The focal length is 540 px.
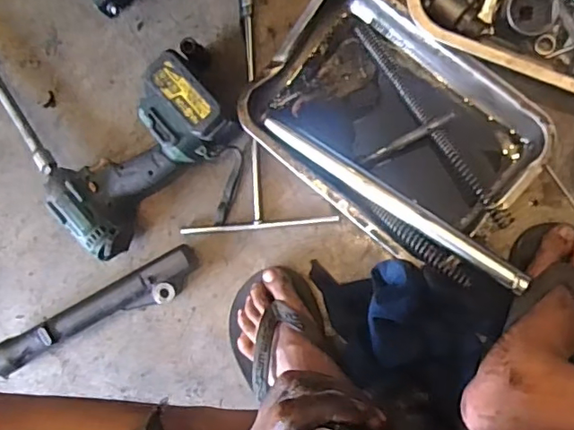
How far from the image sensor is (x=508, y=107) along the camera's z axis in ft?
1.953

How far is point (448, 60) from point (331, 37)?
0.145 metres

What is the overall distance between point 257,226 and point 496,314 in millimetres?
292

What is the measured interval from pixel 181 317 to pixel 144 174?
18.7cm

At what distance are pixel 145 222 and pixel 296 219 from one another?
7.81 inches

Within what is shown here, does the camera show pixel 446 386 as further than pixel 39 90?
No

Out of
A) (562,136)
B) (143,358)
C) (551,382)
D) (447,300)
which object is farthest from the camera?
(143,358)

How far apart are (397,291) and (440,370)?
0.334 ft

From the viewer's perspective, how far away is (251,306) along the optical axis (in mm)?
636

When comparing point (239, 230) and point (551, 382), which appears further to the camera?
point (239, 230)

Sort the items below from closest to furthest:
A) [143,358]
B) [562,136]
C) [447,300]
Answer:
[447,300] < [562,136] < [143,358]

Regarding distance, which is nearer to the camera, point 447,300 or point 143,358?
point 447,300

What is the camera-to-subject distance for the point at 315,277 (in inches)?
25.84

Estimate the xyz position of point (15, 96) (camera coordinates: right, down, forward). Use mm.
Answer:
(-363, -159, 733)

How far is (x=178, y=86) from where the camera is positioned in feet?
2.035

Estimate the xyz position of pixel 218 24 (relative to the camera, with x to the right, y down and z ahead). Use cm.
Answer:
(-8.7, -24.1, 69.5)

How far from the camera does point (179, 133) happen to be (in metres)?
0.619

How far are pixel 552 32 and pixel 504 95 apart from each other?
9.6 cm

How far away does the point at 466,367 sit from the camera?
0.590 m

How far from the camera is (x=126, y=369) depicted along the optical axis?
71.0 cm

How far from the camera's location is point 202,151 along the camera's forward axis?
0.641m

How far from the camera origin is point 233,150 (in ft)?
2.214

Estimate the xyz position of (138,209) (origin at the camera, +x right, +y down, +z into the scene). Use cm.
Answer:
(-19.1, -0.7, 70.1)
